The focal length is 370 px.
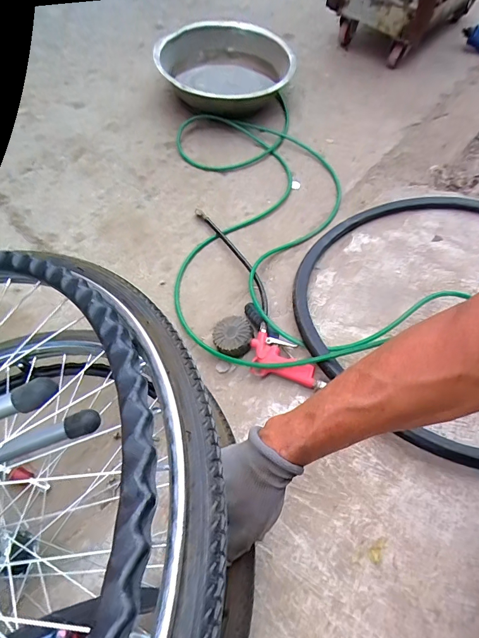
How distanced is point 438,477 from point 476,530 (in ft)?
0.222

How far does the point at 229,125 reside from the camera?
97.3cm

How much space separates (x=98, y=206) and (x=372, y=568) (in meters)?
0.819

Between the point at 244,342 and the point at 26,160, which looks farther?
the point at 26,160

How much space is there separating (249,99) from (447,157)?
58.8 centimetres

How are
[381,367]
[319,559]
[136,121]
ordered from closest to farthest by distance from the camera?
[381,367], [319,559], [136,121]

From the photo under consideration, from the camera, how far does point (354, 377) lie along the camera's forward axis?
1.088 feet

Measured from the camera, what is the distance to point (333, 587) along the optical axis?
42.8 cm

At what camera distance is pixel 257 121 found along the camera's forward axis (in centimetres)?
95.0

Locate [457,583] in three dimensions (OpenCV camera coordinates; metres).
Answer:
(0.249, 0.303, 0.422)

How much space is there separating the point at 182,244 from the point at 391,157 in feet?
2.126

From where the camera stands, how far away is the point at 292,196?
883 mm

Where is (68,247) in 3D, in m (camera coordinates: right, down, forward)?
(-0.352, -0.148, 0.761)

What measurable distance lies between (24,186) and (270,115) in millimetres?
614

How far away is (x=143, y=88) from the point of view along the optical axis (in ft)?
3.478

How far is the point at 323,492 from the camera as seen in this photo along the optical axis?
0.492 metres

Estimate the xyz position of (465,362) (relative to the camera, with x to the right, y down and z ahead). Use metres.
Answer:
(0.173, 0.033, 0.283)

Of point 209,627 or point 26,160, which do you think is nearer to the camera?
point 209,627

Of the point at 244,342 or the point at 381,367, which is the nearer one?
the point at 381,367

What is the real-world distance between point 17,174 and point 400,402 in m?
0.943

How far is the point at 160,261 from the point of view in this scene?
30.19 inches

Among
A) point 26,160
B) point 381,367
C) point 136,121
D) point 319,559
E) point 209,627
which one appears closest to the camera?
point 209,627

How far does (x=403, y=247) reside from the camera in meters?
0.768
